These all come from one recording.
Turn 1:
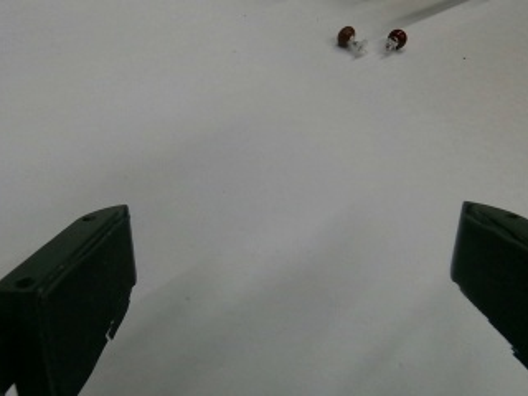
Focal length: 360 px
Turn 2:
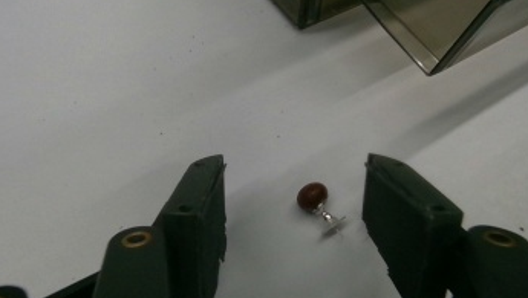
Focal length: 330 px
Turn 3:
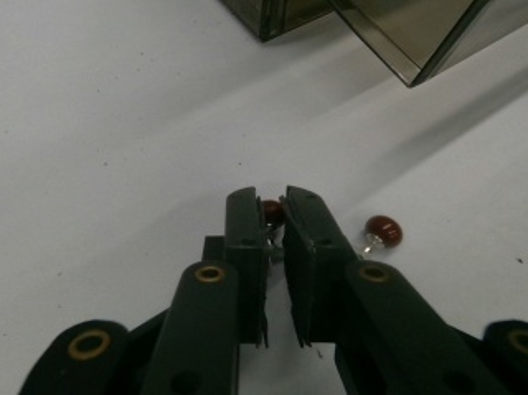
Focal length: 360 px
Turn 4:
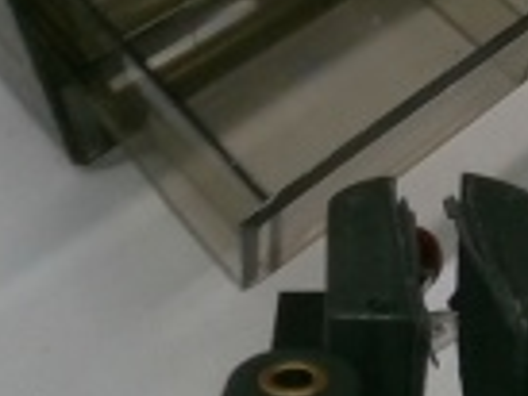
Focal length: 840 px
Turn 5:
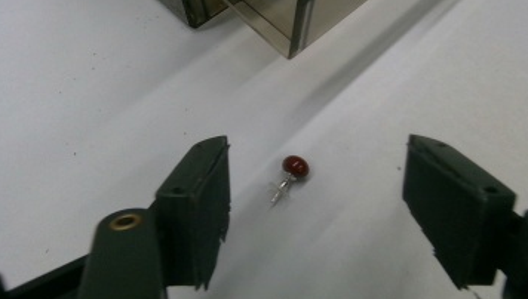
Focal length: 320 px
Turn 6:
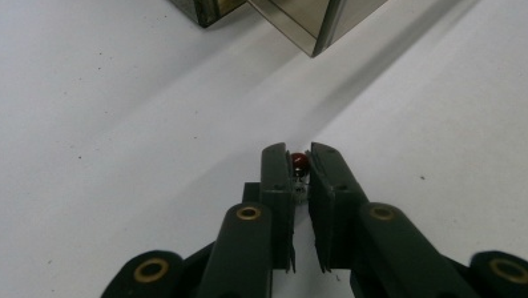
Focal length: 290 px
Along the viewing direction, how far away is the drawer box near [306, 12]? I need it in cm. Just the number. 9.1
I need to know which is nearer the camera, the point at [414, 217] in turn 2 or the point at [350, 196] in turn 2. point at [414, 217] in turn 2
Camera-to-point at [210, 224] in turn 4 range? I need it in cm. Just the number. 16.6
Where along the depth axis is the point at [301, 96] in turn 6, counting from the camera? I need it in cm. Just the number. 13.3
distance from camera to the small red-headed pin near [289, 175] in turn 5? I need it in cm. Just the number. 13.2
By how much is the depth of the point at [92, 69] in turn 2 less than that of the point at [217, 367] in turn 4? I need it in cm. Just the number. 4.0
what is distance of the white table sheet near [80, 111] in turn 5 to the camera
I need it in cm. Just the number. 15.2
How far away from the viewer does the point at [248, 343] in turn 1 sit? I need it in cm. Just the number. 11.6
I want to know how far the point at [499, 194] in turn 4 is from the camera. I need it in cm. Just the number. 9.4
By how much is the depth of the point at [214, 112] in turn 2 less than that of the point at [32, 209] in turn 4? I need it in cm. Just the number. 7.2
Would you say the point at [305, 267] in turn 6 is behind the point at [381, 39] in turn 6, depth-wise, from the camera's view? nope
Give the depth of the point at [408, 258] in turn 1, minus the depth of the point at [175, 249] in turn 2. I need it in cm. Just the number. 7.2
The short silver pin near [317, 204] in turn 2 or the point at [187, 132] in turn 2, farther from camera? point at [187, 132] in turn 2
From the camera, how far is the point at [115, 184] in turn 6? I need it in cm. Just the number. 11.5
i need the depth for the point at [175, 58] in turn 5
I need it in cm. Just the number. 16.3
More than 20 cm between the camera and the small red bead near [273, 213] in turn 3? nope
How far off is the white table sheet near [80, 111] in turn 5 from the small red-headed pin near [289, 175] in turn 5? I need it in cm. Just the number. 10.1
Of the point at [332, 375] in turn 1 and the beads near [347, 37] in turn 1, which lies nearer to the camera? point at [332, 375] in turn 1
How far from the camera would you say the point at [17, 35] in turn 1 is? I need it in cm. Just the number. 19.4
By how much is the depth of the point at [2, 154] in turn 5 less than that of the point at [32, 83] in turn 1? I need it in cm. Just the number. 3.0
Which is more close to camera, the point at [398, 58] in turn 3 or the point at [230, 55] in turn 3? point at [398, 58] in turn 3
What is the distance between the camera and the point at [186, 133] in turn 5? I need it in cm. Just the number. 14.6
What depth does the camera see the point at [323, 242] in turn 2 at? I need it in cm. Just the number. 11.5
